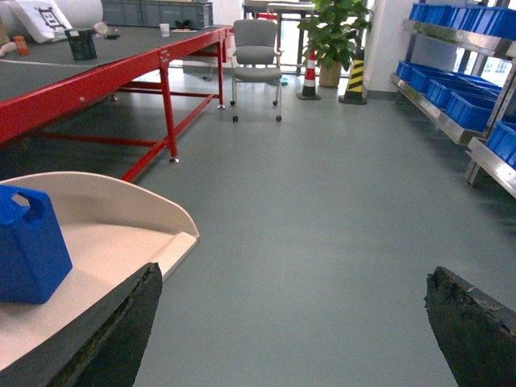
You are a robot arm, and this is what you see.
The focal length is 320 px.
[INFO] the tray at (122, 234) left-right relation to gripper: Left.
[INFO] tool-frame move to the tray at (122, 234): Left: 15.3 cm, then down: 12.1 cm, then forward: 18.5 cm.
